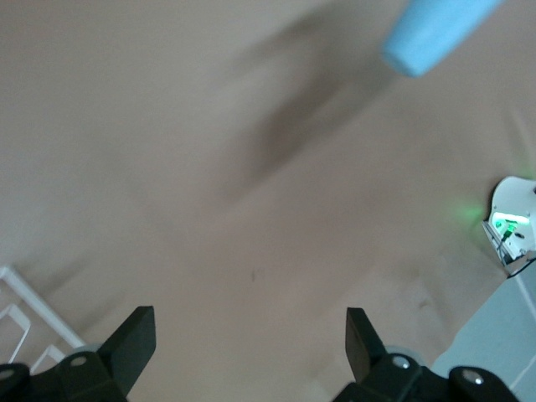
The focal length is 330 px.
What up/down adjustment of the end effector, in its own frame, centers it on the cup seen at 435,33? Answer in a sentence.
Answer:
In the tool frame, the vertical correction needed to align with the cup seen at 435,33 is 0.236 m up.
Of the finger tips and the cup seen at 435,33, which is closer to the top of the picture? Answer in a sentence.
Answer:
The cup seen at 435,33 is closer to the top edge than the finger tips.
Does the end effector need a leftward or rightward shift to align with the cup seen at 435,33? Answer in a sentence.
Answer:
To bring the tool in line with the cup seen at 435,33, nudge it right.
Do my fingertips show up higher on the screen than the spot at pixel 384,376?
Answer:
Yes.
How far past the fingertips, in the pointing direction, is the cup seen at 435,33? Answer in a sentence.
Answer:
The forward offset of the cup seen at 435,33 from the gripper's fingertips along the approach axis is 0.218 m.
